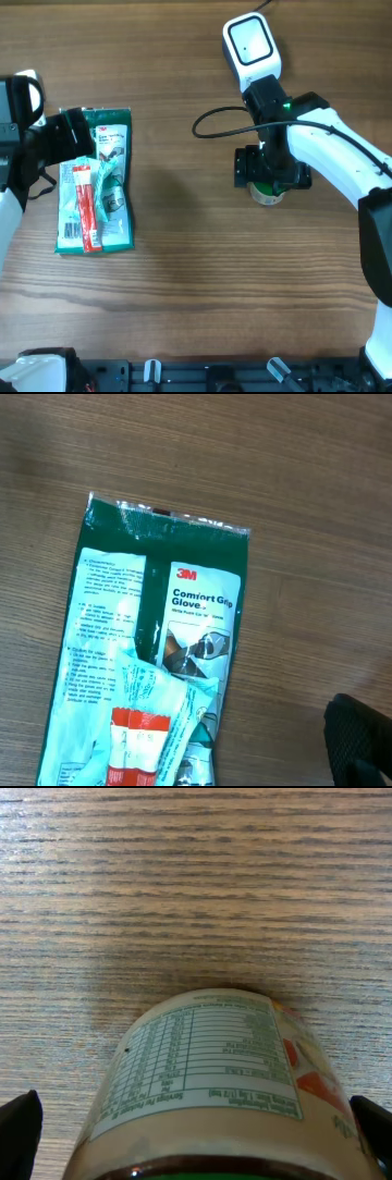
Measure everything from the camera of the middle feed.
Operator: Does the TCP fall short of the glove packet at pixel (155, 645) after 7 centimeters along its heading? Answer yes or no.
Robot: yes
